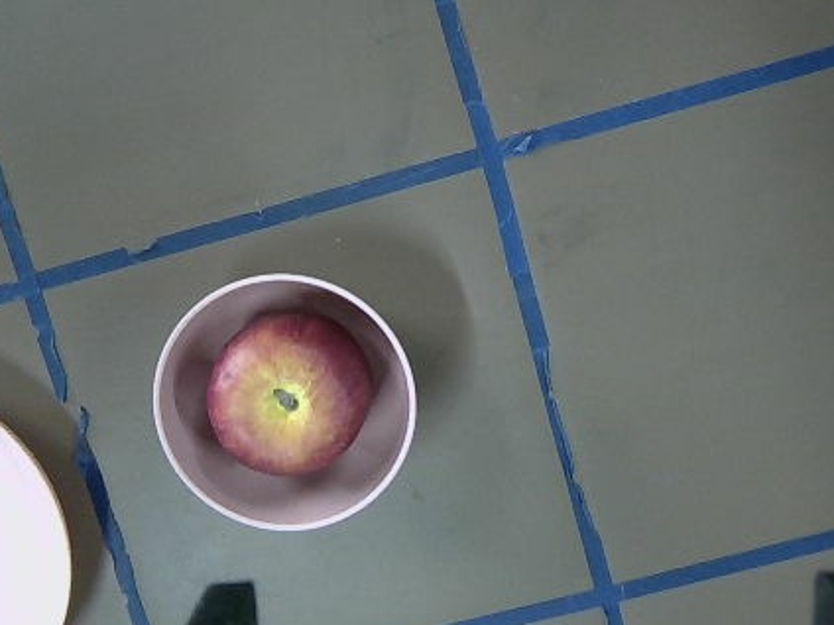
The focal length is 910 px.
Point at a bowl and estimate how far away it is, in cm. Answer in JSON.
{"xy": [311, 502], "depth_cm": 43.9}
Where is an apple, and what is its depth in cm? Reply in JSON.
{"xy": [290, 394], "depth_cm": 40.6}
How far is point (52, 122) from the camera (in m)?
0.455
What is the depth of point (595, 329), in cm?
45.8
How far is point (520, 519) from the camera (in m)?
0.473
